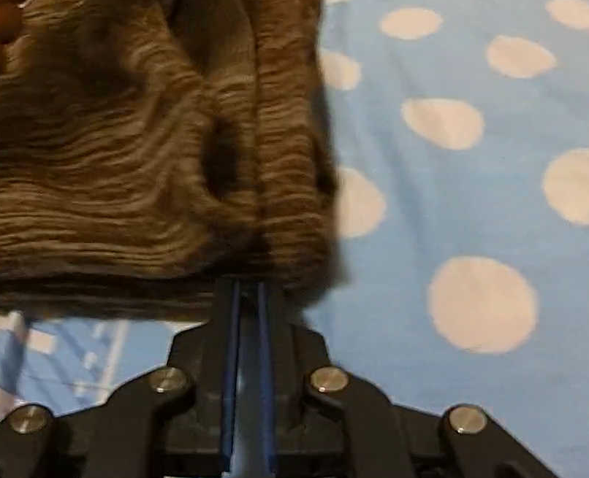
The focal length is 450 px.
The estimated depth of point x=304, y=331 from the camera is 3.8 inches.
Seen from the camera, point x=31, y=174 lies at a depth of 5.8 inches.
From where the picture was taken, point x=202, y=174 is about 5.0 inches away.
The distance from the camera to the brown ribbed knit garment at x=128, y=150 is 5.6 inches.
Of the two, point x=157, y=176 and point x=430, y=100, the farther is point x=430, y=100.
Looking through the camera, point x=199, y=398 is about 3.0 inches away.
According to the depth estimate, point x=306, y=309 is 5.2 inches from the camera.
